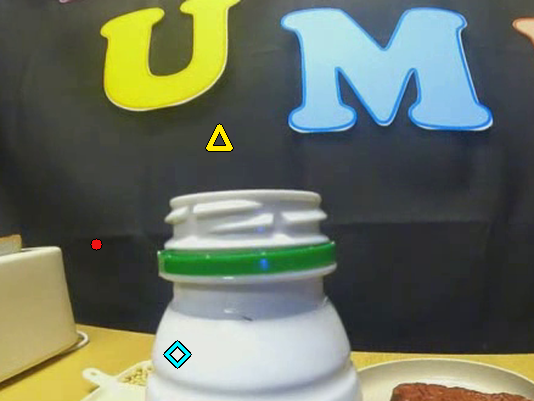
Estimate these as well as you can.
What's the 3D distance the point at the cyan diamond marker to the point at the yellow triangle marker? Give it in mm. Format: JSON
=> {"answer_mm": 650}
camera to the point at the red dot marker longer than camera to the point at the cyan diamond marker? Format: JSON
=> {"answer": true}
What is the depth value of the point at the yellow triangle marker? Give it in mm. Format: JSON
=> {"answer_mm": 700}
